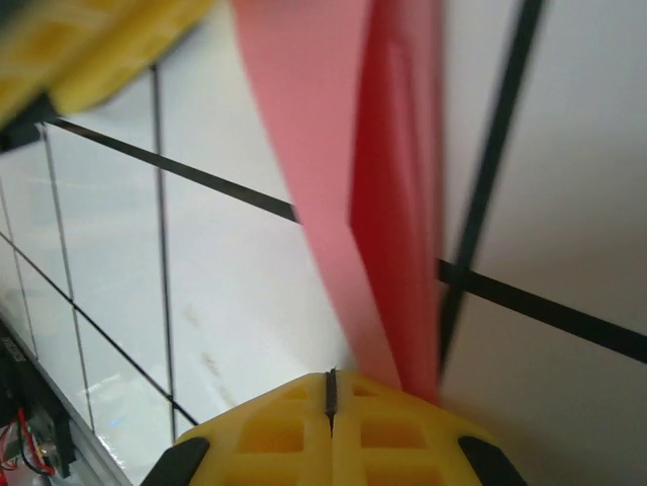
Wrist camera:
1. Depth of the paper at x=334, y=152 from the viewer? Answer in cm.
It's roughly 8.0 cm from the lens.
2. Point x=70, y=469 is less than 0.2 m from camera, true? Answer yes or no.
no
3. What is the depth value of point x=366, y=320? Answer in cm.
Depth: 8.4 cm.
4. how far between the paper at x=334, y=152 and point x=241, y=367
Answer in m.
About 0.078 m, straight-line.
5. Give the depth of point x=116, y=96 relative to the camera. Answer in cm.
The depth is 13.4 cm.
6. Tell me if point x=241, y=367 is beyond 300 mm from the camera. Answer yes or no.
no
